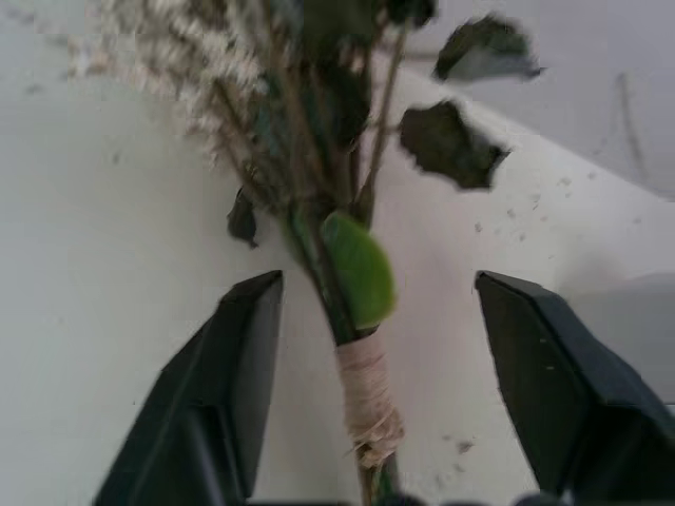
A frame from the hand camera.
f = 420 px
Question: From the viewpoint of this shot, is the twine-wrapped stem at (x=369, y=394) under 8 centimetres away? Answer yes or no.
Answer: No.

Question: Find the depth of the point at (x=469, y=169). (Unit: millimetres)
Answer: 107 millimetres.

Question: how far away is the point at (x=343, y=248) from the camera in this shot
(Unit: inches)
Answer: Looks like 4.1 inches.

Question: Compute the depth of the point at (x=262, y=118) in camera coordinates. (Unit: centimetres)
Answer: It's about 10.8 centimetres away.

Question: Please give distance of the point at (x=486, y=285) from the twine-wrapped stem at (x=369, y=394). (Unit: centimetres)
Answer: 4.2 centimetres or so.

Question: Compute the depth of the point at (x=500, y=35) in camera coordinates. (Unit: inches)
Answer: Looks like 4.0 inches.

